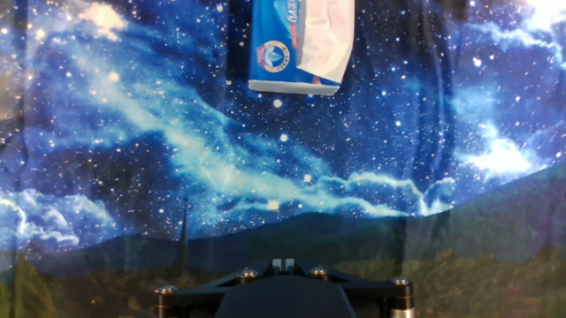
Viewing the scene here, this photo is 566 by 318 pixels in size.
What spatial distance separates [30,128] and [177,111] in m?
0.151

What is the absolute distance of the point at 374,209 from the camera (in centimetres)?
45.2

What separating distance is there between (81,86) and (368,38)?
31.3 cm

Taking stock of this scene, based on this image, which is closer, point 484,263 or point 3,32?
point 3,32

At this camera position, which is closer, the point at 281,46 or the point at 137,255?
the point at 281,46

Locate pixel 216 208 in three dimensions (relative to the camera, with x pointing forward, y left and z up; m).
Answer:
(0.436, 0.077, -0.047)

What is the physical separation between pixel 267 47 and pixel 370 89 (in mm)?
129

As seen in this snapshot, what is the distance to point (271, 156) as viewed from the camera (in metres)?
0.441

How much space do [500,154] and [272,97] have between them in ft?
0.892

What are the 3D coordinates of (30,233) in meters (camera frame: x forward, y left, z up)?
(0.419, 0.268, -0.072)

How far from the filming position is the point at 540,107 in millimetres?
468

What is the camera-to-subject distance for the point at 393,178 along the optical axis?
454mm

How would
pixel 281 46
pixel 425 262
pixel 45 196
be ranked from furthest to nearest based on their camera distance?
pixel 425 262, pixel 45 196, pixel 281 46

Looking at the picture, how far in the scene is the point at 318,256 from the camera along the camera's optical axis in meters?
0.447

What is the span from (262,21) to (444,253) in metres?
0.325

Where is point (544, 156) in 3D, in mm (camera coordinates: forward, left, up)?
(470, -303, 9)

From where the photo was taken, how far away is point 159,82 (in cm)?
42.8

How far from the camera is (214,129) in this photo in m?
0.435

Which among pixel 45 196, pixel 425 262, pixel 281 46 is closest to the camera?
pixel 281 46

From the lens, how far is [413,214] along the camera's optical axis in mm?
456

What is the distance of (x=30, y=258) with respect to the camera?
0.420 metres

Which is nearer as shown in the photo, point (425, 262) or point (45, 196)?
point (45, 196)

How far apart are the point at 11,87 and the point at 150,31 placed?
0.154 metres
